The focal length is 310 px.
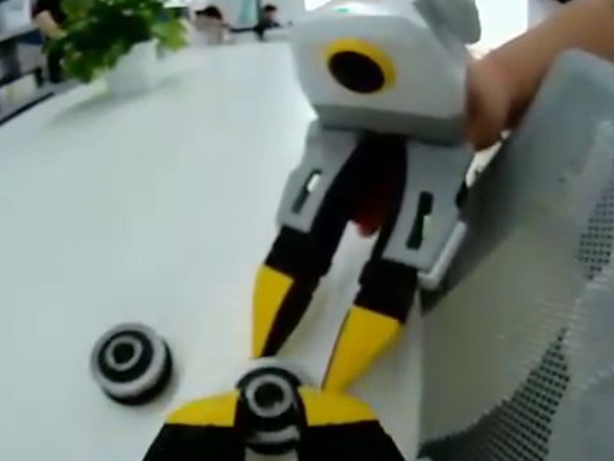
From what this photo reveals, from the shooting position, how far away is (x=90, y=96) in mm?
695

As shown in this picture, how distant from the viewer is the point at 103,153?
0.351 m

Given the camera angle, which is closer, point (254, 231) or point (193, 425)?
point (193, 425)

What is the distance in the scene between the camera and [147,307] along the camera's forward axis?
171 millimetres

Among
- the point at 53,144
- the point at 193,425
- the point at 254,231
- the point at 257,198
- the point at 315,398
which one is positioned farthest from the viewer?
the point at 53,144

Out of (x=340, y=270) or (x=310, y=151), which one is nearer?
(x=310, y=151)

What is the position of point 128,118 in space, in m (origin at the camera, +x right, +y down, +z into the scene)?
(-0.313, -0.209, 0.470)

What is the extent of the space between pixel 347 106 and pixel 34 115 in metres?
1.043

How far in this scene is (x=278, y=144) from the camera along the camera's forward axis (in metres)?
0.358

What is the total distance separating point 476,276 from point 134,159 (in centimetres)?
37.3

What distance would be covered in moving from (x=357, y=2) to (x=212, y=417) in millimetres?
155

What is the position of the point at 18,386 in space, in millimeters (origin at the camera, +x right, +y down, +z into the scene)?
(-170, 94, 109)

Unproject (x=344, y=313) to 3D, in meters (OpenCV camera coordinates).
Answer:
(0.023, 0.049, 0.180)

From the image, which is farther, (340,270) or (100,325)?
(340,270)

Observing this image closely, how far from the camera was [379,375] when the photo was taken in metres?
0.149

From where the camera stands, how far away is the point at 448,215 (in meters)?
0.121

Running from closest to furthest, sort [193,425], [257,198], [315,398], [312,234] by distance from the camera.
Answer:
1. [193,425]
2. [315,398]
3. [312,234]
4. [257,198]

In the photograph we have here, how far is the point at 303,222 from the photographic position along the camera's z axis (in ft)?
0.493

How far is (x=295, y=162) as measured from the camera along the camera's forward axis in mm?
324

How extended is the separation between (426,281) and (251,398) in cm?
8.7

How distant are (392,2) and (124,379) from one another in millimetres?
197

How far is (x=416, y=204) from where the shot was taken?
0.129 m

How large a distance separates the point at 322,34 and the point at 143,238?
7.77 inches
